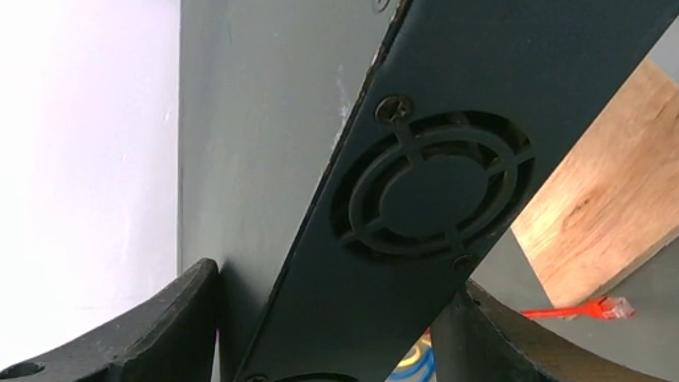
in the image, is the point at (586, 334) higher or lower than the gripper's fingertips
lower
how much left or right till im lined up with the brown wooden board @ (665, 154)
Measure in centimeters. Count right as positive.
+21.8
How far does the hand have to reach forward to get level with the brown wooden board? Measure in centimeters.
16.1
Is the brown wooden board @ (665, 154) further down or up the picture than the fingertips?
up
